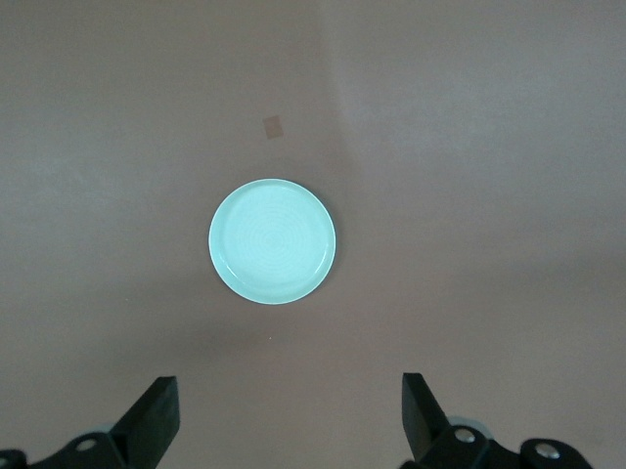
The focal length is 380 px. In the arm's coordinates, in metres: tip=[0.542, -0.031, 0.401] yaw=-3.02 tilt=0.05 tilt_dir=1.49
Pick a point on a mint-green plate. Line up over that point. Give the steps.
Mint-green plate: at (272, 230)
Where the gripper would land: (312, 243)
Gap right in the picture: about -0.059 m
Gap up in the picture: about 0.020 m
Picture right, in the arm's axes = (cos(yaw), sin(yaw)) = (cos(-3.02), sin(-3.02)) = (-0.993, -0.121)
Picture up, in the arm's axes = (-sin(yaw), cos(yaw)) = (0.121, -0.993)
Move = gap right * picture right + gap up * picture up = -0.059 * (-0.993, -0.121) + 0.020 * (0.121, -0.993) = (0.061, -0.013) m
New position = tip + move = (0.542, -0.031) + (0.061, -0.013) = (0.603, -0.044) m
Length of the move = sqrt(0.061^2 + (-0.013)^2) = 0.062 m
Lined up already (within 0.02 m)? 0.062 >= 0.02, so no
